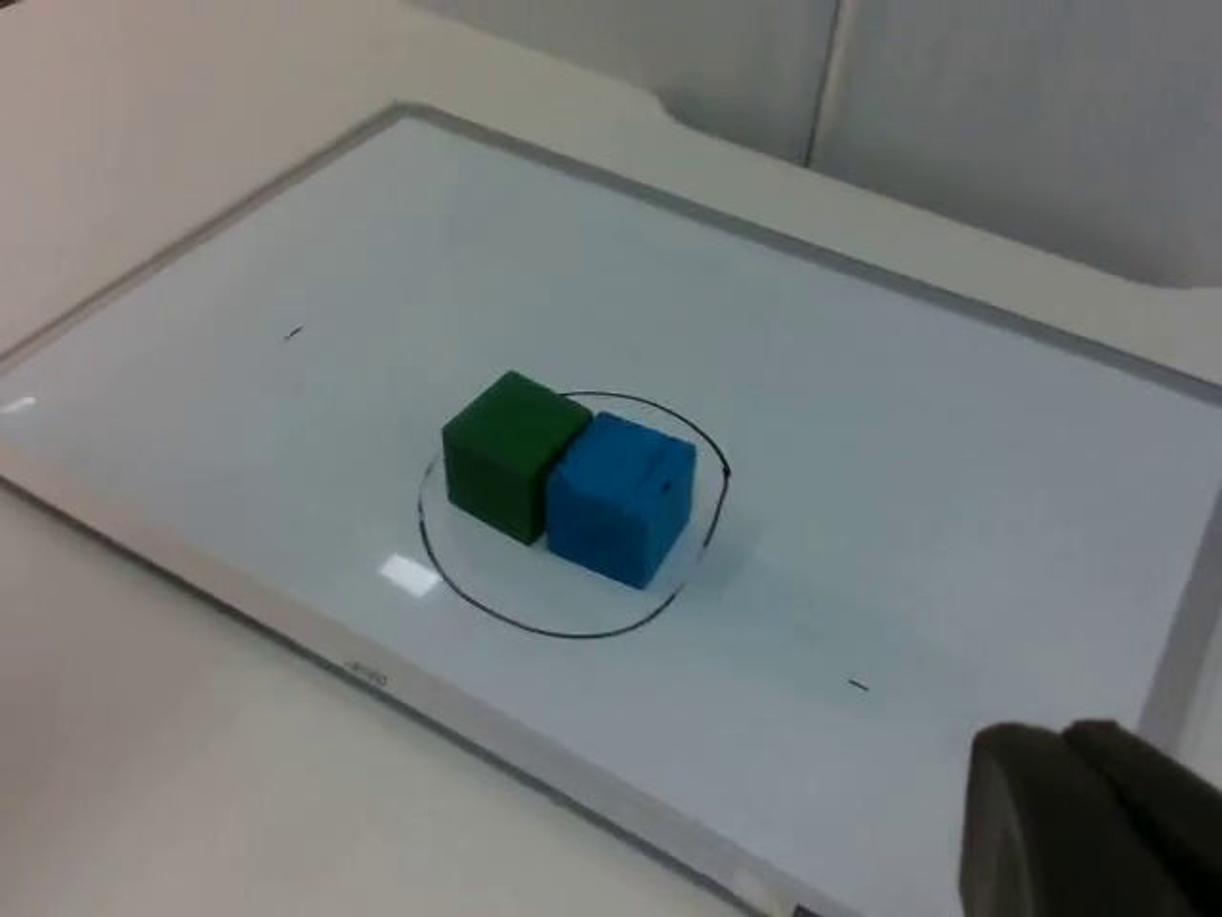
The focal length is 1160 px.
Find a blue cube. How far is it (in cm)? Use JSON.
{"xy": [621, 486], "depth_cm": 48.8}
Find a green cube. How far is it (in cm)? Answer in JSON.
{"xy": [506, 440], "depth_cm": 50.6}
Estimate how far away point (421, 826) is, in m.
0.44
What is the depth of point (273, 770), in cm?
45.3
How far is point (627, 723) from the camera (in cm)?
46.8
